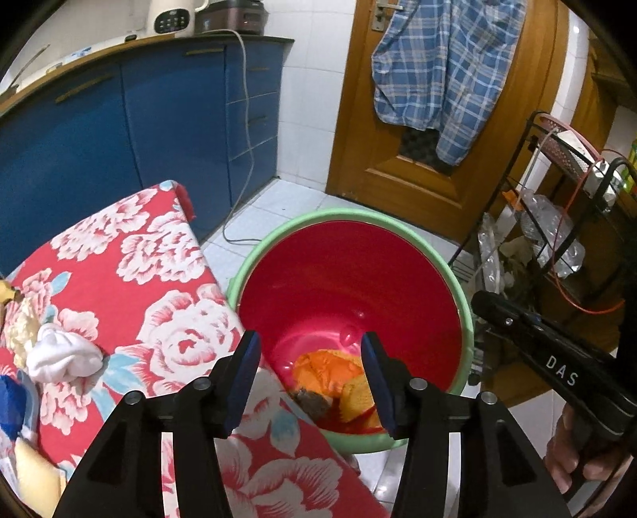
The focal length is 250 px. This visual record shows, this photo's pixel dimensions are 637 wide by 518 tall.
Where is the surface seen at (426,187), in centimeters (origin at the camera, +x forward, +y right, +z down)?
(100.7, 52.4, -39.3)

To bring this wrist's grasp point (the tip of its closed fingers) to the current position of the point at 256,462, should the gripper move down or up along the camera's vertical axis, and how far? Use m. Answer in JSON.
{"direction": "down", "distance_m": 0.081}

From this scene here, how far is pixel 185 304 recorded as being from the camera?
0.18 m

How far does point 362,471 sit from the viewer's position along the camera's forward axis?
0.50 meters

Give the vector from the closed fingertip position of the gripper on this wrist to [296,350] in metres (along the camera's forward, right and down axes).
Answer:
(0.296, -0.030, 0.106)

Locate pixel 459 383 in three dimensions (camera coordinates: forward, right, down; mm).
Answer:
(172, 128, 97)

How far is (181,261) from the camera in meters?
0.20

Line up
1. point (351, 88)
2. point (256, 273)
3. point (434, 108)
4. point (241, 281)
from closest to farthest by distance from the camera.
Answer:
point (241, 281) < point (256, 273) < point (434, 108) < point (351, 88)

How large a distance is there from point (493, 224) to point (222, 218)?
3.501 ft

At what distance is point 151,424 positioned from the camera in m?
0.06

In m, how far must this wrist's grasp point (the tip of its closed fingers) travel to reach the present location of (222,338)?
0.07

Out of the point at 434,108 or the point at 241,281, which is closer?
the point at 241,281

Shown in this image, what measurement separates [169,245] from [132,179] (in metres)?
0.49

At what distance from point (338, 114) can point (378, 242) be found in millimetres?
895

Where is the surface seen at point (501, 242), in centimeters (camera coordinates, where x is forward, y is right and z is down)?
(62.3, 60.9, -9.7)

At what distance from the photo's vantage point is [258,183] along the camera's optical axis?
1155mm

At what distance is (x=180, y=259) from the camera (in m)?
0.20

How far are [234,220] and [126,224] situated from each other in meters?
0.87

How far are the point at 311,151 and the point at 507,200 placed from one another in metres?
0.93

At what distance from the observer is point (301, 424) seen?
134 mm

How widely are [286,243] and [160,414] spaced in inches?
8.93

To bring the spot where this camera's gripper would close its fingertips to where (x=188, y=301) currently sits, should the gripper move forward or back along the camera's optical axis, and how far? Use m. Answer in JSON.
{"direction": "forward", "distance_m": 0.049}

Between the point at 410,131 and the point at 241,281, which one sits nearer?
the point at 241,281

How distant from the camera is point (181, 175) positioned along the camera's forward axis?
2.189 ft

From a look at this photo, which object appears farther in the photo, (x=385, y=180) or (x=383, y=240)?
(x=385, y=180)

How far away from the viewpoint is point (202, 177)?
0.77 metres

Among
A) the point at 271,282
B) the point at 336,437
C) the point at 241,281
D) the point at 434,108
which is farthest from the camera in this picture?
the point at 434,108
